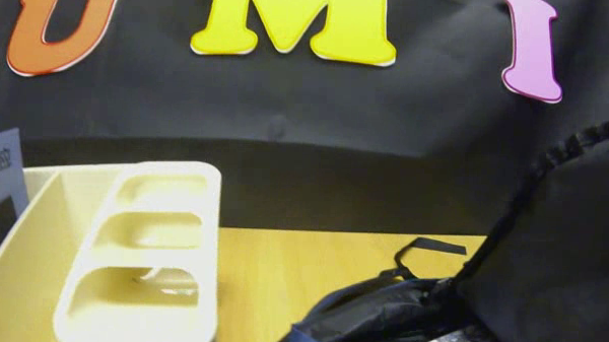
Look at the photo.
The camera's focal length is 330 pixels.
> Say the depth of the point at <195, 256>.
~0.20 m
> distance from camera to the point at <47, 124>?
~0.47 m
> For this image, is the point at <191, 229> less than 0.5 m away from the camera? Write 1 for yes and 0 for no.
1
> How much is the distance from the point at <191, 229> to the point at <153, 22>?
~0.47 m
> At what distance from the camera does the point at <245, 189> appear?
~0.55 m
